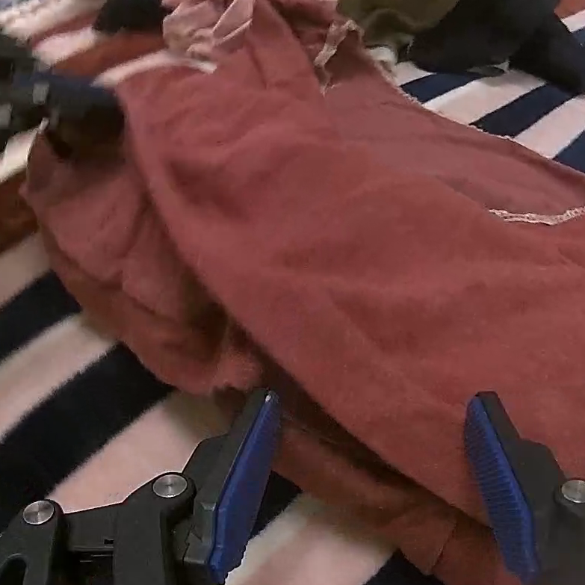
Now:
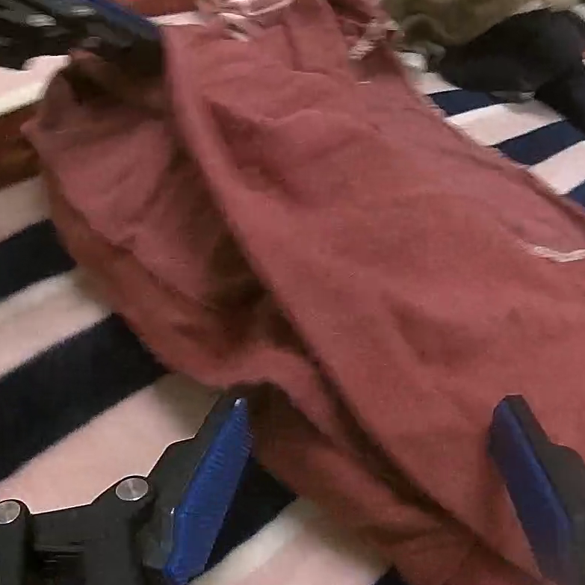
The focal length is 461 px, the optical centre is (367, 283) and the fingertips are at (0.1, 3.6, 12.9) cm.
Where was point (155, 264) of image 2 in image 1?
[141, 293]
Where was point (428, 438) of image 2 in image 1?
[399, 425]
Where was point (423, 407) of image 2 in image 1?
[391, 396]
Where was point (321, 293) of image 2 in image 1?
[275, 303]
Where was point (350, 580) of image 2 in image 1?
[359, 565]
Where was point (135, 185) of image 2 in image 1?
[116, 225]
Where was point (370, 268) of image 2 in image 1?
[324, 270]
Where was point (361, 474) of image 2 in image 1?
[342, 463]
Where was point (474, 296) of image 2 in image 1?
[439, 277]
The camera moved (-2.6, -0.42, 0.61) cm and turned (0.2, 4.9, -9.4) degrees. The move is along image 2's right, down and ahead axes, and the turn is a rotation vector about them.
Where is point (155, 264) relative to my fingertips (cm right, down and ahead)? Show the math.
In image 1: (141, 293)
Lens distortion: too large to triangulate
Depth by eye ~ 14.2 cm
Right of the camera ~ -7.0 cm
Down from the camera ~ -0.7 cm
Offset = (right, down, depth) - fingertips = (-7.0, -0.7, 14.2) - (0.1, 3.6, 12.9) = (-7.1, -4.3, 1.3) cm
Between the fingers? no
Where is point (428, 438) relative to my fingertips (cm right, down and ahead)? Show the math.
In image 1: (399, 425)
Lens distortion: small
Corrected for the turn = (399, 425) rotated by (-0.2, -4.9, 9.4) degrees = (336, 427)
Shift in x = 336 - 428 = -92 px
Pixels from centre = 336 - 367 = -31 px
Depth = (focal length * move right - pixels from centre * move ahead) / shift = (461 * (-2.6) - (-31) * 0.61) / (-92) = (-1198.6 - (-18.91)) / (-92) = -1179.69 / (-92) = 12.8 cm
Right of the camera ~ 1.8 cm
Down from the camera ~ 4.5 cm
Offset = (right, down, depth) - fingertips = (1.8, 4.5, 12.8) - (0.1, 3.6, 12.9) = (1.7, 0.9, -0.1) cm
Between the fingers? yes
